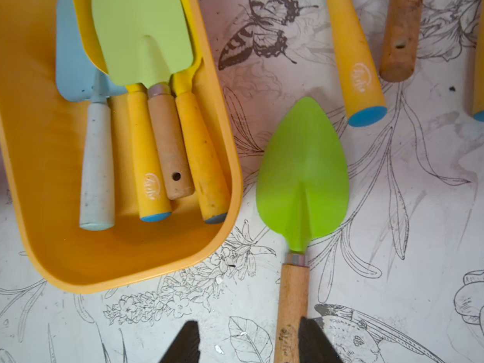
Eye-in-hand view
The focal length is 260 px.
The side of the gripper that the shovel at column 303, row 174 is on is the right.
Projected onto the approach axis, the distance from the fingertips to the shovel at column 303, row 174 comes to 130 mm.
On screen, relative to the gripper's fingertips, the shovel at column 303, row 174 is higher.
